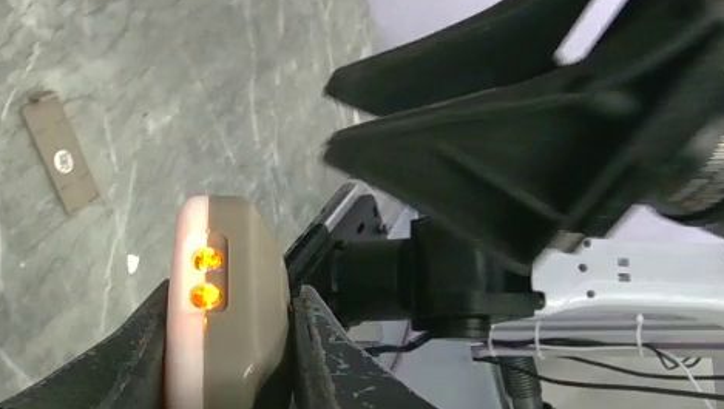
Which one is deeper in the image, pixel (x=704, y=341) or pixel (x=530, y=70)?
Pixel (x=704, y=341)
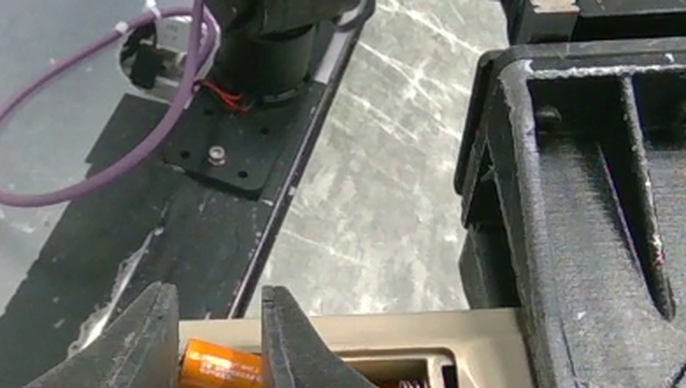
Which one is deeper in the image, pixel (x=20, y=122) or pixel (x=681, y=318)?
Pixel (x=20, y=122)
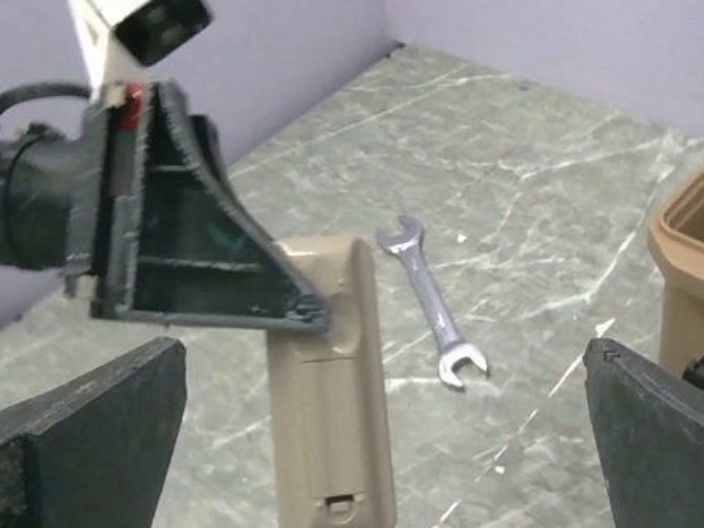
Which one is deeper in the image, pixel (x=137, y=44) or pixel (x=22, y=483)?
Pixel (x=137, y=44)
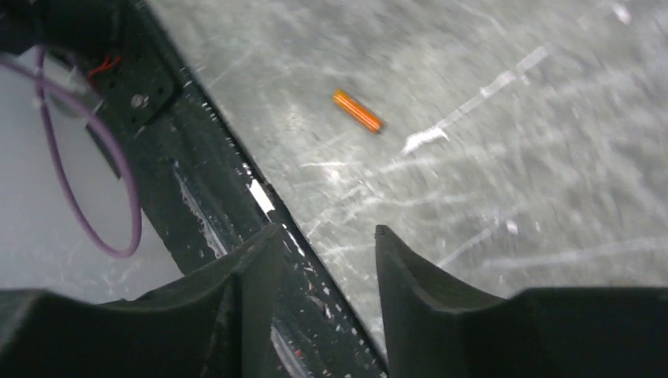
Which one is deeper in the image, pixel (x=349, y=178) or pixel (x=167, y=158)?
Pixel (x=167, y=158)
